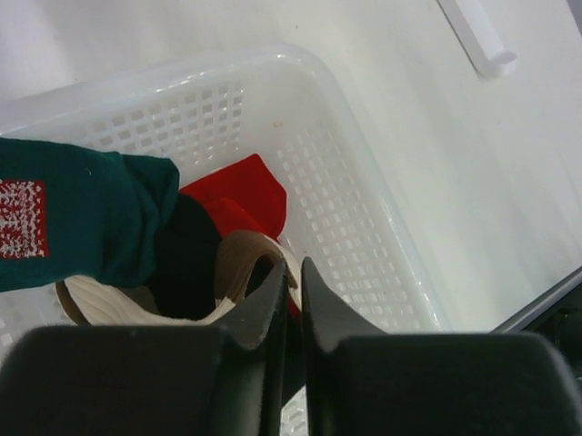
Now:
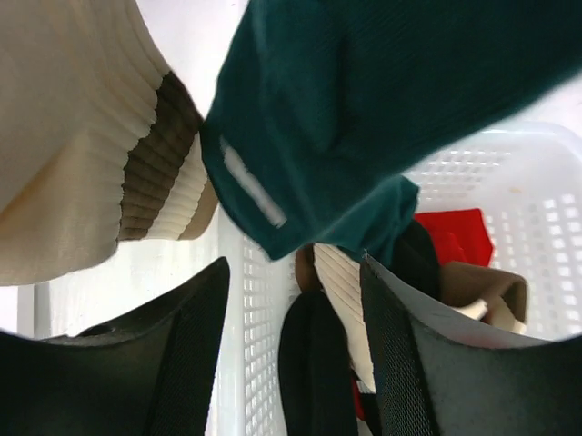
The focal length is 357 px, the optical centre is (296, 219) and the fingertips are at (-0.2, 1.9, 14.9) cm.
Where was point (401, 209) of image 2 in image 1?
[155, 195]
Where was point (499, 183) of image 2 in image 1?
[259, 122]
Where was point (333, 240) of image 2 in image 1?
[60, 275]
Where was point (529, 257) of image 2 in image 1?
[313, 193]
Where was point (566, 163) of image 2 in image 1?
[303, 83]
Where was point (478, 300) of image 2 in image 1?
[222, 298]
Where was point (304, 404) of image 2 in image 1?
out of view
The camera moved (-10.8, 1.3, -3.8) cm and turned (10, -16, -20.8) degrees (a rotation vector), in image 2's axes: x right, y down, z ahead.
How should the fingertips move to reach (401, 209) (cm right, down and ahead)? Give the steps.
In image 1: (155, 195)
Lens distortion: small
Without the rotation = (155, 195) rotated by (-10, 16, 20.8) degrees = (265, 228)
Disparity in x = 265 − 401 = -136 px
Pixels from centre = 265 − 296 = -31 px
Depth = (focal length × move right − pixels from centre × move ahead) / disparity = (357 × (-10.8) − (-31) × (-3.8)) / (-136) = (-3855.6 − 117.8) / (-136) = -3973.4 / (-136) = 29.2 cm
Right of the camera = (x − centre x) × depth / focal length = (401 − 296) × 29.2 / 357 = 8.6 cm
Down from the camera = (y − centre y) × depth / focal length = (209 − 219) × 29.2 / 357 = -0.8 cm
From the fingertips = (right, down, depth) − fingertips = (8.6, -0.8, 29.2) − (-0.2, 1.9, 14.9) = (8.8, -2.7, 14.3) cm
Between the fingers? no
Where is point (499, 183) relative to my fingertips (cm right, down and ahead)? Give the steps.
In image 1: (259, 122)
Lens distortion: small
Without the rotation = (259, 122) rotated by (-10, 16, 20.8) degrees = (383, 196)
Disparity in x = 383 − 499 = -116 px
Pixels from centre = 383 − 296 = 87 px
Depth = (focal length × move right − pixels from centre × move ahead) / disparity = (357 × (-10.8) − 87 × (-3.8)) / (-116) = (-3855.6 − (-330.6)) / (-116) = -3525 / (-116) = 30.4 cm
Right of the camera ≈ 17.5 cm
Down from the camera ≈ -3.1 cm
From the fingertips = (right, down, depth) − fingertips = (17.5, -3.1, 30.4) − (-0.2, 1.9, 14.9) = (17.7, -5.0, 15.5) cm
Between the fingers? no
